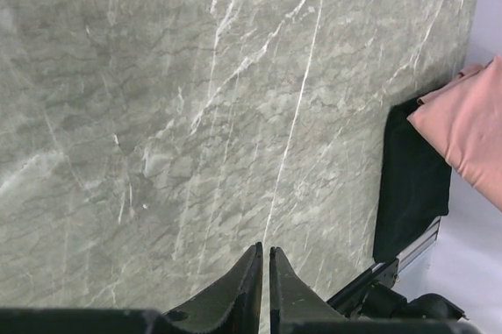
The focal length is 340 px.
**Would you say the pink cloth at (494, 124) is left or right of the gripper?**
Going by the photo, right.

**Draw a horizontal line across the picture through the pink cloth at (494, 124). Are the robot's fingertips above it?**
No.

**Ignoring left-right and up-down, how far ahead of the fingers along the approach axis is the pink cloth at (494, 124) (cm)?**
Estimated 29.6 cm.

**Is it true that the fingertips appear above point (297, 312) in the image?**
Yes.

